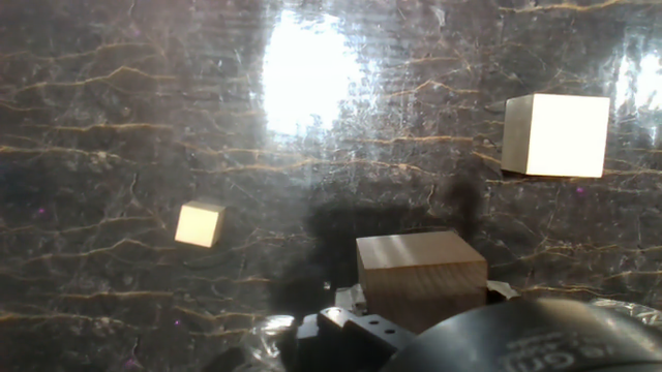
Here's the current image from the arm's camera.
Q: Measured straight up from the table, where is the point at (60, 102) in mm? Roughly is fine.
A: 0mm.
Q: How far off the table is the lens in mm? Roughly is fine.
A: 408mm.
